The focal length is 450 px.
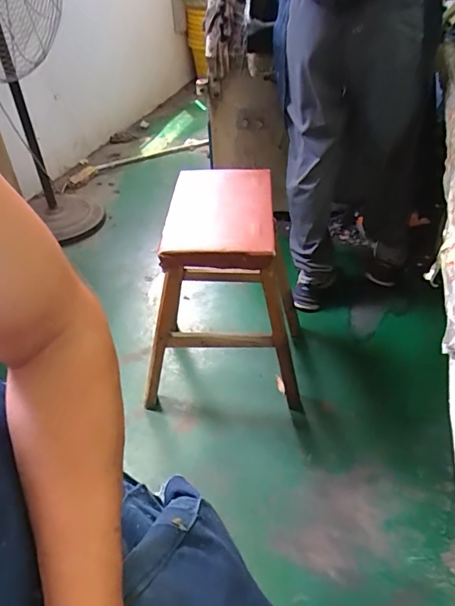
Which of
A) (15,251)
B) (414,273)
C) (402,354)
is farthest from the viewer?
(414,273)

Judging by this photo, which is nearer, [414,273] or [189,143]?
[414,273]

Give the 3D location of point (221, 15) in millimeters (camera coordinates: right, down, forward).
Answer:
(-20, -1011, 1580)

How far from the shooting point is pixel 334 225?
166.5 cm

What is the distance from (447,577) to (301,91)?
4.145 ft

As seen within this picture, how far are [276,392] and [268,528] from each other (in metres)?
0.35

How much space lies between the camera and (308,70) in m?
1.22

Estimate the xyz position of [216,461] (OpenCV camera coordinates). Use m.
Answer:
(-0.026, 0.365, 1.035)

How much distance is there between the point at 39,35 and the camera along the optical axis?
154.2 centimetres

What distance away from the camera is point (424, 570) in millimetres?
848

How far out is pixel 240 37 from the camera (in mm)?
1462

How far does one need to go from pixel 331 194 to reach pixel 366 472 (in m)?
0.69

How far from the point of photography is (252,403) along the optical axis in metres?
1.21

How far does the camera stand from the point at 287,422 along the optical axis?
1081 mm

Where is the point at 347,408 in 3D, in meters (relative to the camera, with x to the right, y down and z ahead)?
(0.306, 0.269, 1.149)

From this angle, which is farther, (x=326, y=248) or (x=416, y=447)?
(x=326, y=248)

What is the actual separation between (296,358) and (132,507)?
89.9 cm

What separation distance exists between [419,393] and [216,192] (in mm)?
709

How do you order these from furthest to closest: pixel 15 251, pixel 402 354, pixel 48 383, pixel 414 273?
pixel 414 273 > pixel 402 354 > pixel 48 383 > pixel 15 251

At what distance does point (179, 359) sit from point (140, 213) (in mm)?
924

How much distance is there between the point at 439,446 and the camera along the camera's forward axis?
1.02 m

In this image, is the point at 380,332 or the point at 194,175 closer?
the point at 194,175

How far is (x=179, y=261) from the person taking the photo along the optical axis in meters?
0.86
